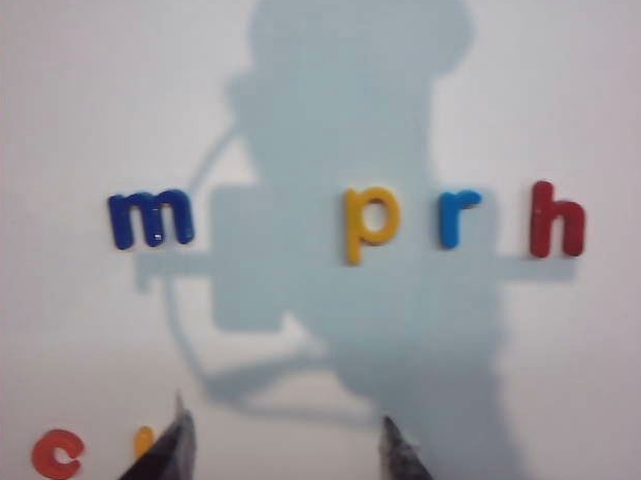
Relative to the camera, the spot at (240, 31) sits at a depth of 189 mm.
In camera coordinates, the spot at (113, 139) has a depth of 199 mm.
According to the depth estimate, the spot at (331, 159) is 197 mm from the camera.
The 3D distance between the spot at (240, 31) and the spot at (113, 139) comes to 69 mm.
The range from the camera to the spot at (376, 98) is 191 mm.
